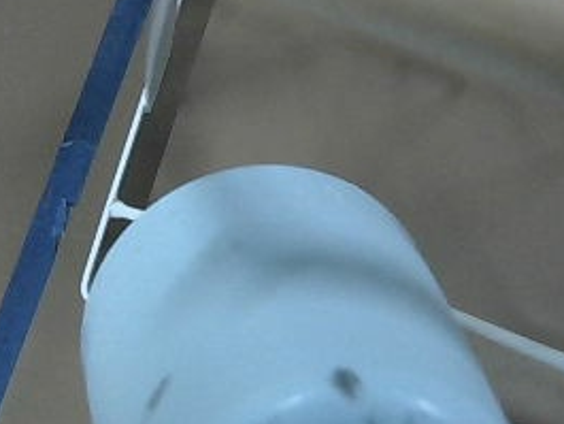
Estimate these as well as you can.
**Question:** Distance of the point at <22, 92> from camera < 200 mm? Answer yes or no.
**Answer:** no

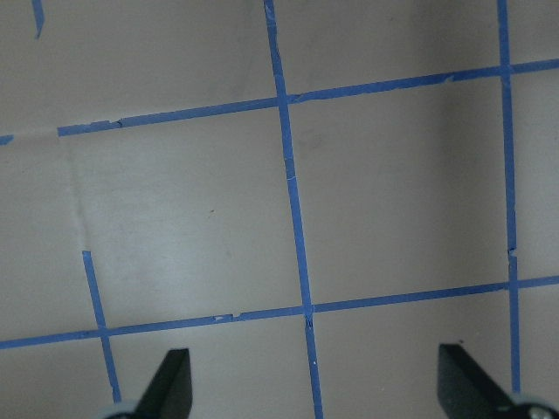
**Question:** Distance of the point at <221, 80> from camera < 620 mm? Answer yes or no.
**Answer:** yes

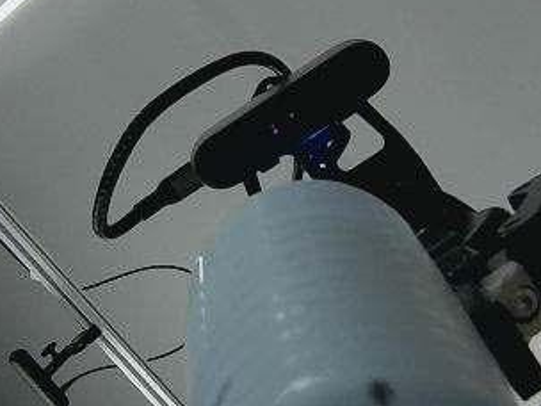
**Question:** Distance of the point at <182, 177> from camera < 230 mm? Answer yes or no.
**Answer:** no

